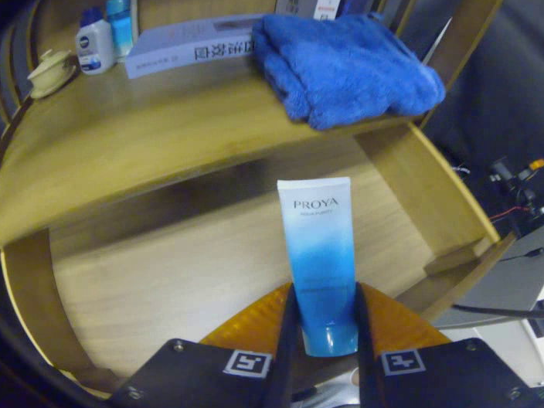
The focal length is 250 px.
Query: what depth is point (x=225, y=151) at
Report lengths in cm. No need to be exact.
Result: 19 centimetres.
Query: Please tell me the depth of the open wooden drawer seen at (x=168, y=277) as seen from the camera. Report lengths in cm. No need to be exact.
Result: 37 centimetres.
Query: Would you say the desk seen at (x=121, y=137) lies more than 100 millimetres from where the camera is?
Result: Yes.
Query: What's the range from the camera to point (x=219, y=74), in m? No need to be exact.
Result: 0.25 metres.
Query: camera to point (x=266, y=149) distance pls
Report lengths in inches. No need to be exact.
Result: 8 inches.
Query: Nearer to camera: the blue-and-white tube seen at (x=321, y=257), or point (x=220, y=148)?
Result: The blue-and-white tube seen at (x=321, y=257).
